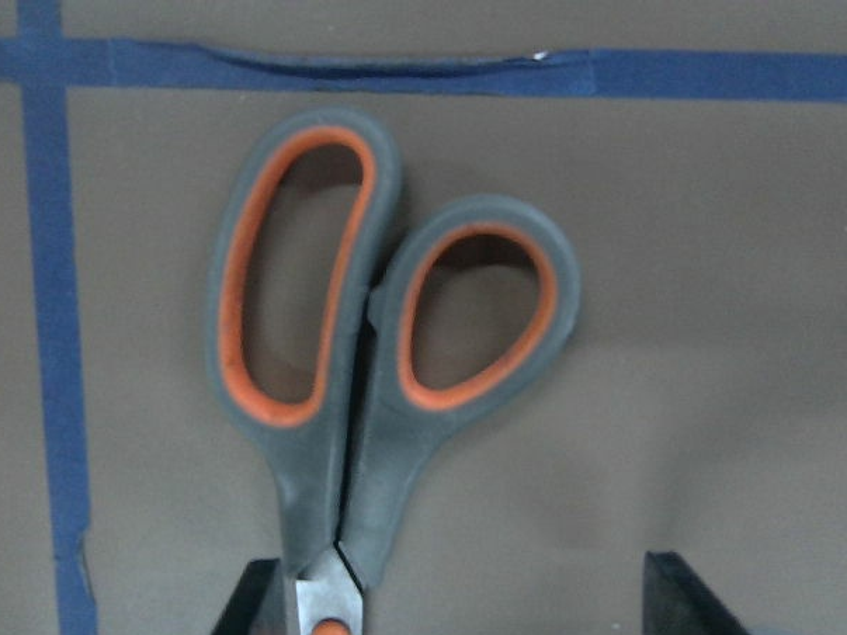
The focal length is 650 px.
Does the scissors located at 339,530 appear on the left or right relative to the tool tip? Left.
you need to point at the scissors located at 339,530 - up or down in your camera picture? Up.
